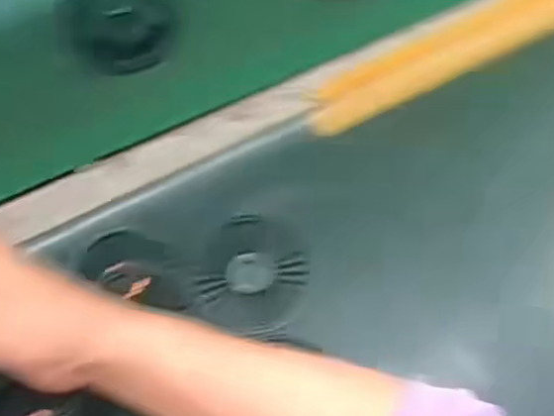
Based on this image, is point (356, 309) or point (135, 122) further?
point (135, 122)

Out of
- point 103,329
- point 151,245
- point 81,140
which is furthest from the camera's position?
point 81,140

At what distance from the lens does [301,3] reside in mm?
710

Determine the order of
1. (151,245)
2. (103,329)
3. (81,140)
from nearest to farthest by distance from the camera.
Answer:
(103,329) → (151,245) → (81,140)

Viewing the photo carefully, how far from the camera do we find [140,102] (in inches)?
24.74

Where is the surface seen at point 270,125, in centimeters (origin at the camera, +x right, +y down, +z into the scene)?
(-0.5, -6.5, 54.6)

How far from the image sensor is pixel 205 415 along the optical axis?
0.393 meters

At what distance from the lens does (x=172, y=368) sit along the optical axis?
38.0cm

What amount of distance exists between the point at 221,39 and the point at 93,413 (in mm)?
384

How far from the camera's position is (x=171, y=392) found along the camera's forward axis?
15.02 inches

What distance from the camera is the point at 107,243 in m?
0.483

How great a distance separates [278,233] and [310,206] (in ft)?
0.114

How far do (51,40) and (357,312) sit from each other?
1.041 feet

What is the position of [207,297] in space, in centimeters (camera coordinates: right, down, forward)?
(-4.9, 6.3, 48.9)

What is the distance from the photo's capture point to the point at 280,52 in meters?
0.715

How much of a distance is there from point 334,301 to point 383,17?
0.341m

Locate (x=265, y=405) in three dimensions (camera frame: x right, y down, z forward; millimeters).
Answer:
(-7, 116, 409)

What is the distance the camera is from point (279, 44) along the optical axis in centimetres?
71.2

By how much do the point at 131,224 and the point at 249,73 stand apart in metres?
0.273

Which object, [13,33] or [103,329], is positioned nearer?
[103,329]

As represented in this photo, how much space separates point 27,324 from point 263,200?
9.48 inches

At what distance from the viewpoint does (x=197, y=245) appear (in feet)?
1.651

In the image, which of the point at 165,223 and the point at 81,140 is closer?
the point at 165,223
